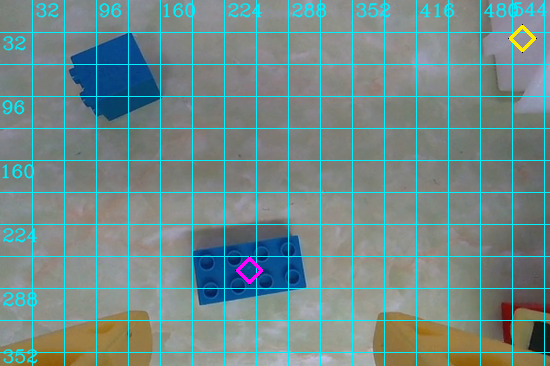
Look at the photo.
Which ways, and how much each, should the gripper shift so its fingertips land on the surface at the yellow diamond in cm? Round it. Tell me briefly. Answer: It needs 17 cm to the right, 5 cm up and 19 cm forward.
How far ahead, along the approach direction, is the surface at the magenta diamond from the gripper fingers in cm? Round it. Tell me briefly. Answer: I'd say 10 cm.
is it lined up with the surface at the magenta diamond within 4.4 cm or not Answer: no
